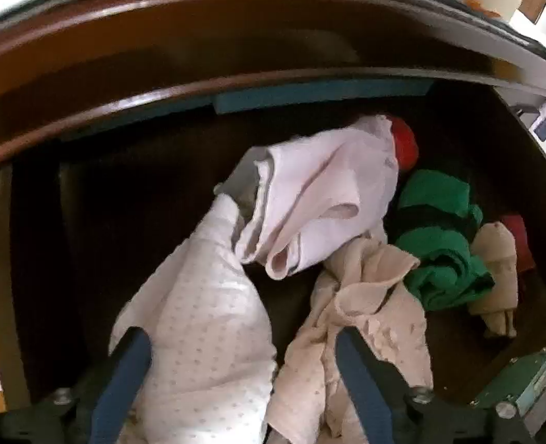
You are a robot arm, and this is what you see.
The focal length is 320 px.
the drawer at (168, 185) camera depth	0.219 meters
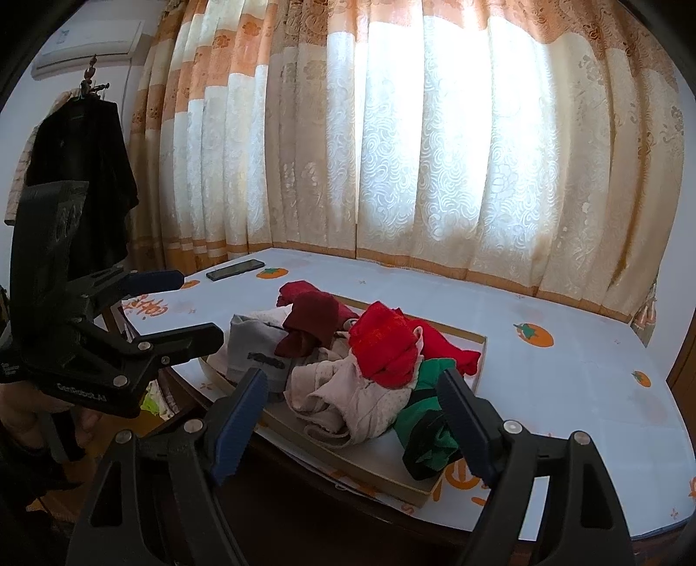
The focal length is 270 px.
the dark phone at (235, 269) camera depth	0.693 meters
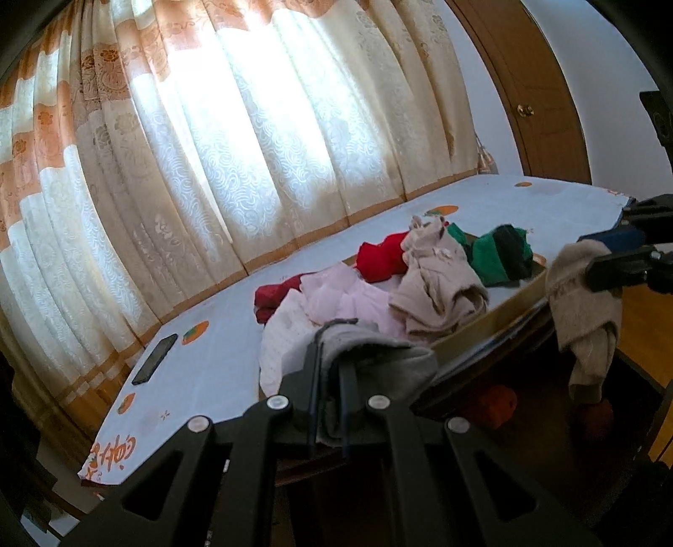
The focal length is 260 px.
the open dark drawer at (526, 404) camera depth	0.232 meters
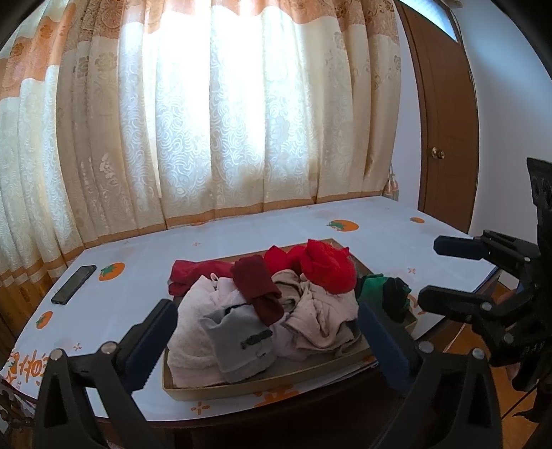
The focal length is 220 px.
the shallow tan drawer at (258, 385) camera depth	0.168 meters
